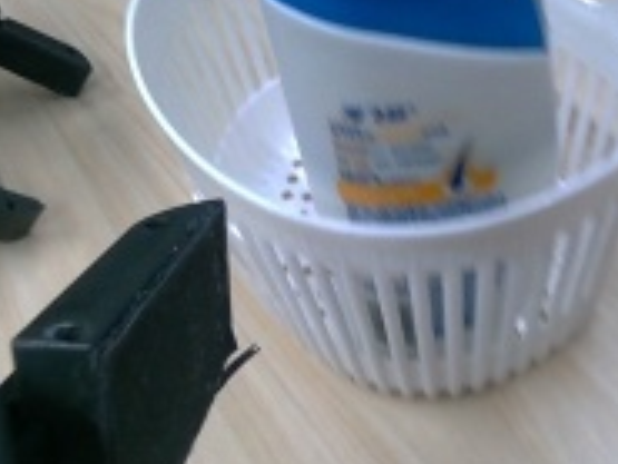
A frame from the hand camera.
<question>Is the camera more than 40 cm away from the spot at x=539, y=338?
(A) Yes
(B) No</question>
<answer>B</answer>
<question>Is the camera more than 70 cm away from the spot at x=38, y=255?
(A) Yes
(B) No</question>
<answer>B</answer>
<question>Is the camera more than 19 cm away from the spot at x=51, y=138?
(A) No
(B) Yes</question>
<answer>B</answer>
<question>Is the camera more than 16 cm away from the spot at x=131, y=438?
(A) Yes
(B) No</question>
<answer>B</answer>
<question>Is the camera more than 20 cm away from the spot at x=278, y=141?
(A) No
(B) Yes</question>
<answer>B</answer>
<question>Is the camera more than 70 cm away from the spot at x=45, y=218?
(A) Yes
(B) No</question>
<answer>B</answer>
